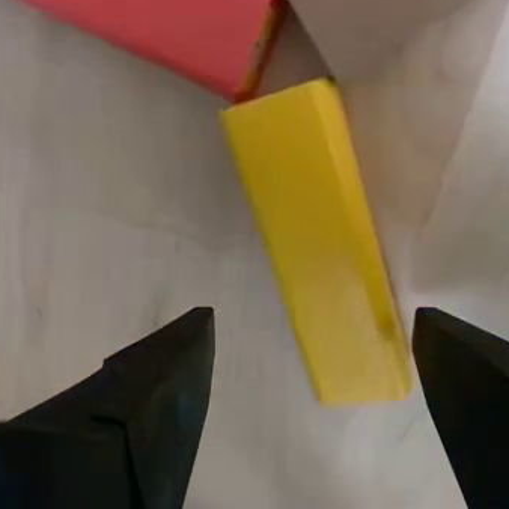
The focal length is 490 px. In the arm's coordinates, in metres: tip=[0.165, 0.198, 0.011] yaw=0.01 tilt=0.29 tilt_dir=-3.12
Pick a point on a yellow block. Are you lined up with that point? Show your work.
Yellow block: at (316, 238)
Where the gripper would land: (321, 323)
Error right in the image ~ -0.001 m
Error up in the image ~ 0.020 m
Image right, in the arm's axes = (cos(yaw), sin(yaw)) = (cos(0.01), sin(0.01)) = (1.000, 0.010)
Image up, in the arm's axes = (-sin(yaw), cos(yaw)) = (-0.010, 1.000)
Move = error right * image right + error up * image up = -0.001 * (1.000, 0.010) + 0.020 * (-0.010, 1.000) = (-0.001, 0.020) m
Goal = tip + move = (0.165, 0.198) + (-0.001, 0.020) = (0.164, 0.218) m
Length of the move = sqrt((-0.001)**2 + 0.020**2) = 0.02002 m
Lined up (within 0.02 m)? 0.02002 >= 0.02, so no
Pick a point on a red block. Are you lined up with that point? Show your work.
Red block: at (137, 14)
Where the gripper would land: (321, 323)
Error right in the image ~ -0.039 m
Error up in the image ~ 0.064 m
Image right, in the arm's axes = (cos(yaw), sin(yaw)) = (cos(0.01), sin(0.01)) = (1.000, 0.010)
Image up, in the arm's axes = (-sin(yaw), cos(yaw)) = (-0.010, 1.000)
Move = error right * image right + error up * image up = -0.039 * (1.000, 0.010) + 0.064 * (-0.010, 1.000) = (-0.040, 0.064) m
Goal = tip + move = (0.165, 0.198) + (-0.040, 0.064) = (0.125, 0.262) m
Length of the move = sqrt((-0.040)**2 + 0.064**2) = 0.075 m
Lined up (within 0.02 m)? 0.075 >= 0.02, so no
